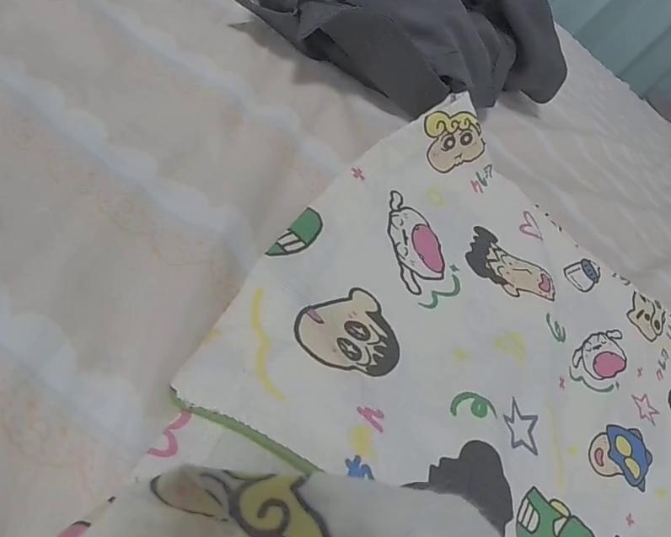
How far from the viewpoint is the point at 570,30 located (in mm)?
1201

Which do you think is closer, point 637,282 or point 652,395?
point 652,395

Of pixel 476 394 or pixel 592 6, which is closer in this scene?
pixel 476 394

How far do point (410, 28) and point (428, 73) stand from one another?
2.9 cm

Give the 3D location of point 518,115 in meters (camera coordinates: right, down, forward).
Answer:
(0.173, -0.155, 0.392)

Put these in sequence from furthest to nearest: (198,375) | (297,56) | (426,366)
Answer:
(297,56), (426,366), (198,375)

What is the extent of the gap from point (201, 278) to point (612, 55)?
5.211 feet

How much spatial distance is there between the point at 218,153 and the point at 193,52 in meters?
0.079

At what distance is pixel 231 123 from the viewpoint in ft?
0.697

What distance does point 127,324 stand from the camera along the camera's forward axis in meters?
0.141

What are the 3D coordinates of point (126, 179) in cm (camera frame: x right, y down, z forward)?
(-8.4, -3.6, 17.2)

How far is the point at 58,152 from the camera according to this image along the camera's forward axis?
16.6 centimetres

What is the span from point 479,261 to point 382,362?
100mm

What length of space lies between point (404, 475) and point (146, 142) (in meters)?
0.168

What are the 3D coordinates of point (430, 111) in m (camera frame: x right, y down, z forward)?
(0.054, -0.095, 0.252)

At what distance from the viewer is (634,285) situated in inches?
10.95

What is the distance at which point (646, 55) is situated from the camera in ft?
3.766

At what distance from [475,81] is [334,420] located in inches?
9.94

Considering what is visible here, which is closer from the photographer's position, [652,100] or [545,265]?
[545,265]

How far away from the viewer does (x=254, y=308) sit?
0.513 ft

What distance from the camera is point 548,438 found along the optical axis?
18.0 centimetres

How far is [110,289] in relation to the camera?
0.145 meters

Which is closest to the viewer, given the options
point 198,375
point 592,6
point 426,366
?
point 198,375
